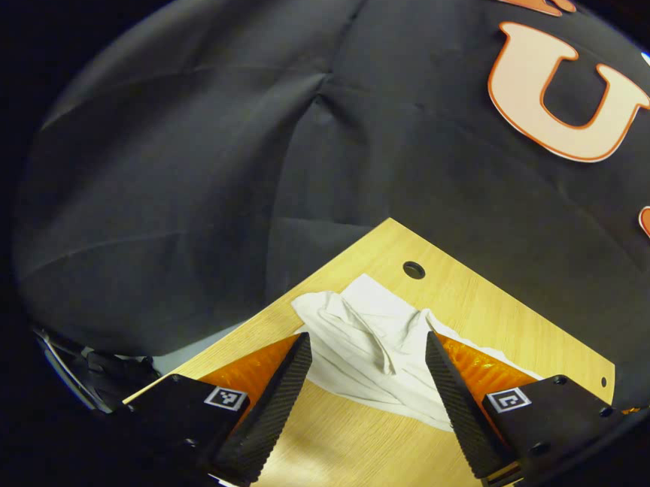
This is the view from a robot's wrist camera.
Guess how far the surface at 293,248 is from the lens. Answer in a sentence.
It's roughly 26.8 in from the lens.
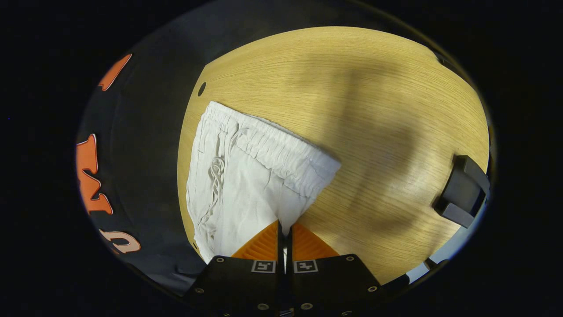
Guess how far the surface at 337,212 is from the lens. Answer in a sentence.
It's roughly 4.9 in from the lens.
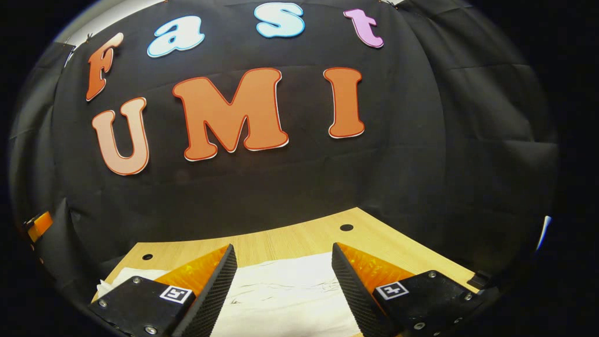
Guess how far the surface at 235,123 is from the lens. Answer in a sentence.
It's roughly 21.0 in from the lens.
